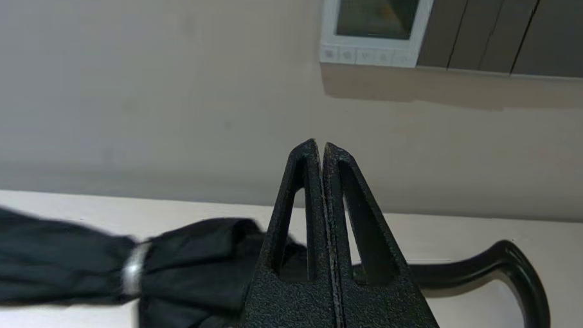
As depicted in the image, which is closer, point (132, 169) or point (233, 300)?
point (233, 300)

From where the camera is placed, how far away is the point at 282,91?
40.6 centimetres

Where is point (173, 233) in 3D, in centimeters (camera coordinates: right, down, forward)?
(-10.3, 6.0, 36.1)

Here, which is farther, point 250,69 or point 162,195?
point 162,195

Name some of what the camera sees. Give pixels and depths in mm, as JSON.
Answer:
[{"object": "buttons", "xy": [366, 56], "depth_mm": 363}, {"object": "panel", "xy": [379, 10], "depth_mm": 339}]

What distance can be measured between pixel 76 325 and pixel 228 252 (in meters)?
0.145

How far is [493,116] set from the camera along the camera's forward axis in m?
0.421

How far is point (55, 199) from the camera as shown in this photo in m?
0.457

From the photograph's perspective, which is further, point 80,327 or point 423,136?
point 423,136

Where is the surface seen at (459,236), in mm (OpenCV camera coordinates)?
(180, 78, 449)

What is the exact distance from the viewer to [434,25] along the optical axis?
347 mm

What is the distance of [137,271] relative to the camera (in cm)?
35.0

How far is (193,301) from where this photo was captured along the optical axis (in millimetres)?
334

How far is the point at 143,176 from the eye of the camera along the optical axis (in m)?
0.477

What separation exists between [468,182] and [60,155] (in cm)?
45.9

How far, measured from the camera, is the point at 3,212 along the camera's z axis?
37.7 centimetres

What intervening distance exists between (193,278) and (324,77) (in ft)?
0.705

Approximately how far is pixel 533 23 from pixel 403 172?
19.1cm
